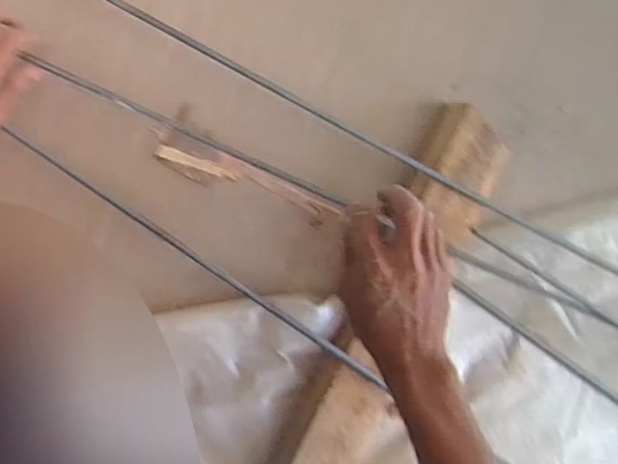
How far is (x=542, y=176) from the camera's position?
1.866 feet

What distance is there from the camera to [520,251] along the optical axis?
0.565 metres

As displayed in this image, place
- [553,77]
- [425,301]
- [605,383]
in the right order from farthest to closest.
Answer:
[605,383]
[553,77]
[425,301]

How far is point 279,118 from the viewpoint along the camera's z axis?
484 millimetres

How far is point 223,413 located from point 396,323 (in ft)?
0.646

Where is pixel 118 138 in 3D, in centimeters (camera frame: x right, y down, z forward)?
(-17.2, -8.4, 44.8)

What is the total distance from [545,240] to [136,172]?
1.306ft

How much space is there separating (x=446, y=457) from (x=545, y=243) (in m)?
0.253

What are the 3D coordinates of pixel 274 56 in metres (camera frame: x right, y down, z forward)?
(-0.033, -0.159, 0.468)

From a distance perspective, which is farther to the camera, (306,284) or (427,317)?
(306,284)

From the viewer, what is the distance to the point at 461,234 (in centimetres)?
51.9

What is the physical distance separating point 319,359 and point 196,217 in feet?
0.552

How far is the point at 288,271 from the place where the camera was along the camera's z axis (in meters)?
0.521

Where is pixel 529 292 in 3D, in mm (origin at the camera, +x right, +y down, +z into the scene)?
(205, 54, 588)

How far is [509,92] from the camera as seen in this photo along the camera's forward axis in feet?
1.832

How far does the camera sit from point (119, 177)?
0.458 m

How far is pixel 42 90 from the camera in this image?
16.11 inches

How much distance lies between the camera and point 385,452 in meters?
0.559

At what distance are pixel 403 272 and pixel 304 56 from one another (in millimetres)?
203

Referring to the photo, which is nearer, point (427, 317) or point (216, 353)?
point (427, 317)

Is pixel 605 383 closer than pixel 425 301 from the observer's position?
No

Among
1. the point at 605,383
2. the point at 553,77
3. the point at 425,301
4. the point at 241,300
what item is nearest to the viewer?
the point at 425,301

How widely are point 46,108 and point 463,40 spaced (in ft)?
1.334
